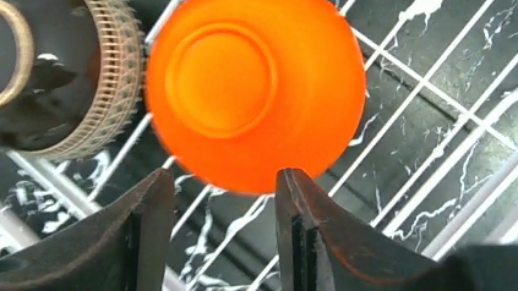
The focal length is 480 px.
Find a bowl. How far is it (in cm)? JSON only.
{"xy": [256, 82], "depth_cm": 19.1}
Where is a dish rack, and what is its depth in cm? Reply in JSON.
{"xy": [499, 125], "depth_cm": 26.3}
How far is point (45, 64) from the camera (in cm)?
22.1
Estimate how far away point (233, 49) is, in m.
0.19
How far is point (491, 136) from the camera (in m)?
0.26
